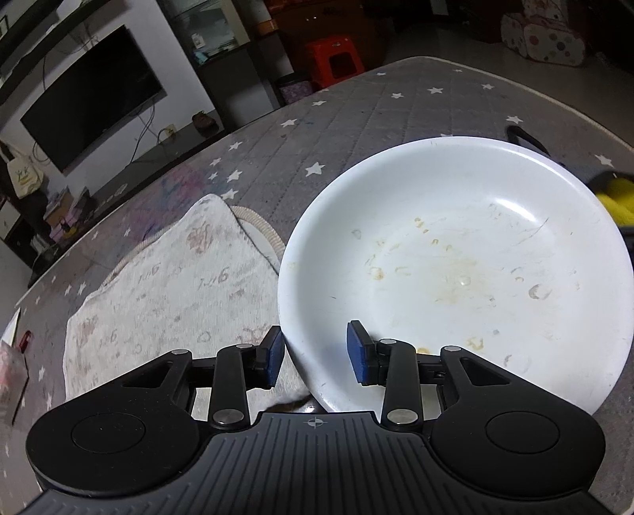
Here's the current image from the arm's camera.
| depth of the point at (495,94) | 12.5 in |
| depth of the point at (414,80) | 15.7 in |
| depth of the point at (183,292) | 10.4 in |
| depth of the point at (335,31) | 68.8 in |
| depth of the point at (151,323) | 9.9 in |
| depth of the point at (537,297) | 5.7 in |
